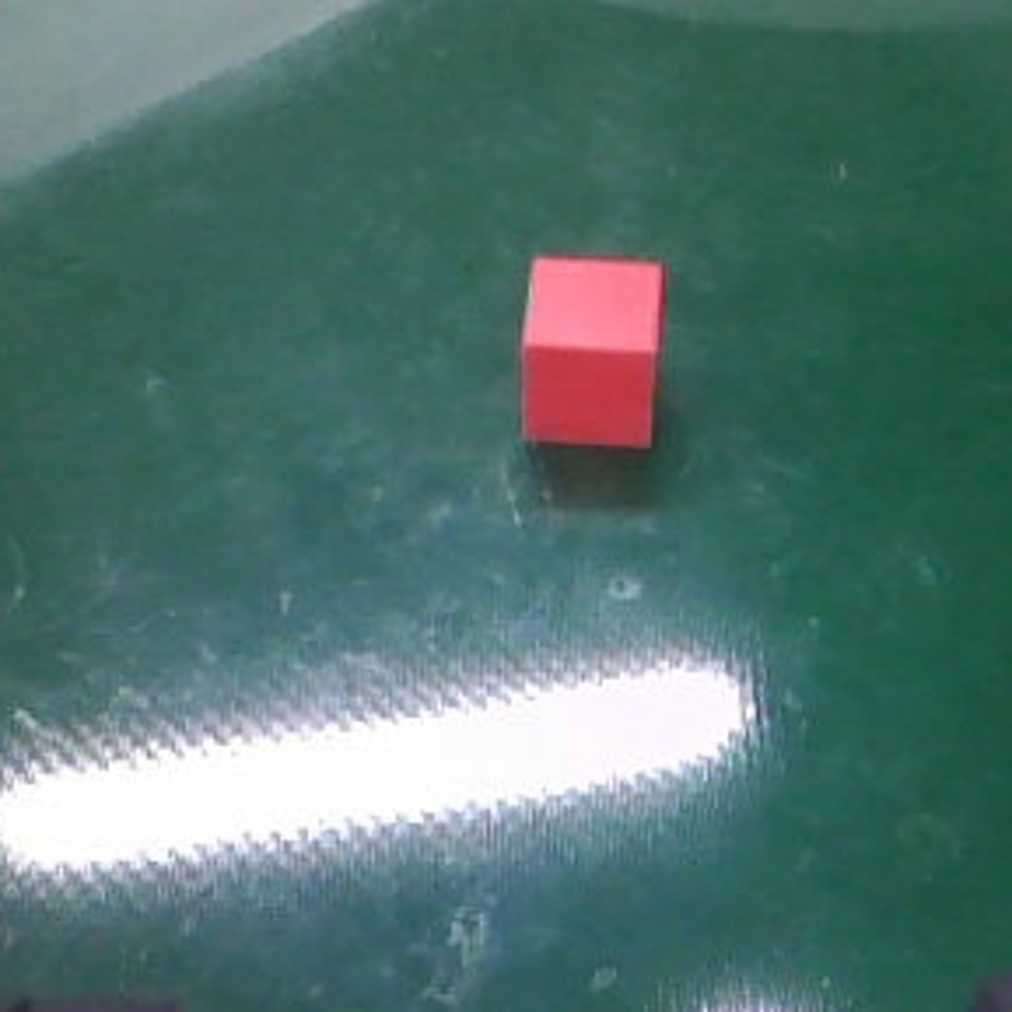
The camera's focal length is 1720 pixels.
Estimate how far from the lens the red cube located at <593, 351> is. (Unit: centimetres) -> About 43.8 centimetres.
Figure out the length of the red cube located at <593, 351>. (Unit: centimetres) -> About 5.0 centimetres.
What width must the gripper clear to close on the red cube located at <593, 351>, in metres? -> About 0.035 metres.
